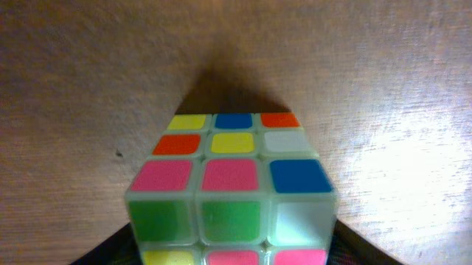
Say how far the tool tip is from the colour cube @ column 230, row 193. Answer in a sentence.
Distance from the claw tips to the colour cube @ column 230, row 193 is estimated at 3.9 centimeters.
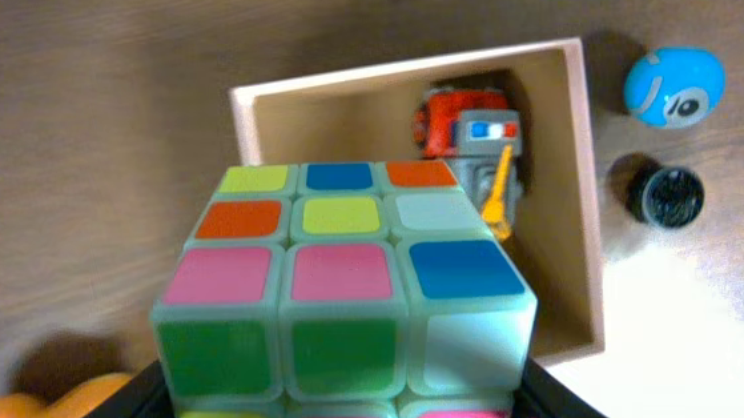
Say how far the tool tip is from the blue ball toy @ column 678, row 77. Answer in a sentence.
Distance from the claw tips to the blue ball toy @ column 678, row 77 is estimated at 32.5 centimeters.
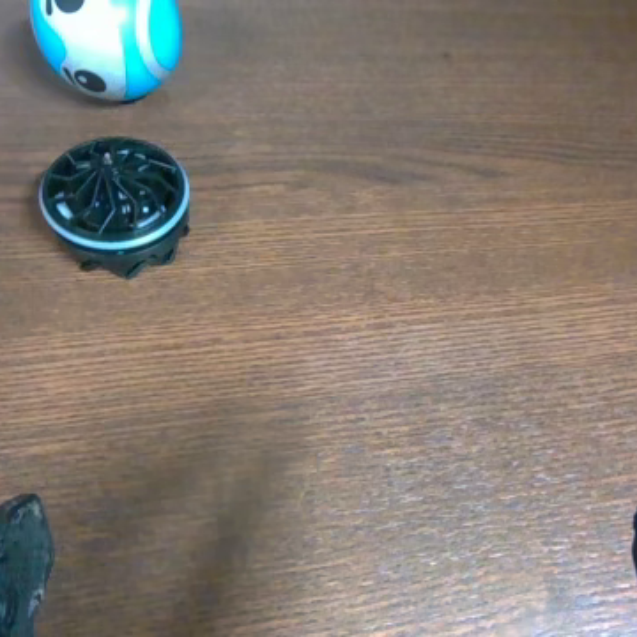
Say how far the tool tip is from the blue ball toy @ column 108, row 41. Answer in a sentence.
Distance from the claw tips to the blue ball toy @ column 108, row 41 is estimated at 21.1 centimeters.
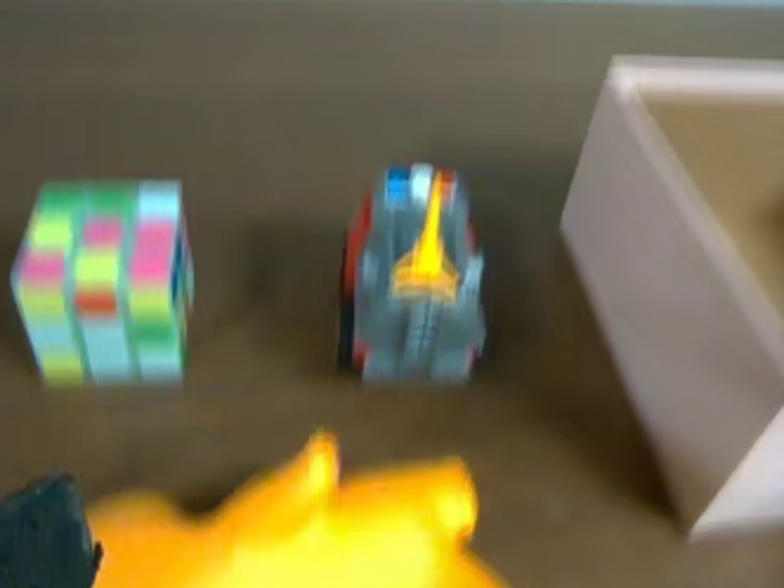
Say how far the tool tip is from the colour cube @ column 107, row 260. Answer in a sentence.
Distance from the claw tips to the colour cube @ column 107, row 260 is estimated at 24.4 centimeters.
